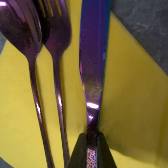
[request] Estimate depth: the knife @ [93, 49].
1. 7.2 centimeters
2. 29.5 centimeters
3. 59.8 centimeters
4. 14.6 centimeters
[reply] 1. 7.2 centimeters
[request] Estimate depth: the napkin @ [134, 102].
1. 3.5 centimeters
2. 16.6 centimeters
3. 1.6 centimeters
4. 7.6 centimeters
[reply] 4. 7.6 centimeters
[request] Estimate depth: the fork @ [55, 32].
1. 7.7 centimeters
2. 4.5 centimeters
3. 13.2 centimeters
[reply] 1. 7.7 centimeters
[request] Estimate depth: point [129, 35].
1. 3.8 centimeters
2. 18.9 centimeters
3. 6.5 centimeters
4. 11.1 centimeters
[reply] 3. 6.5 centimeters
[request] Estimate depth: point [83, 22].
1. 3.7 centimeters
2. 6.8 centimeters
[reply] 2. 6.8 centimeters
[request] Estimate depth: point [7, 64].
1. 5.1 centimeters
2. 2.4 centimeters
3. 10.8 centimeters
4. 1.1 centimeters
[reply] 3. 10.8 centimeters
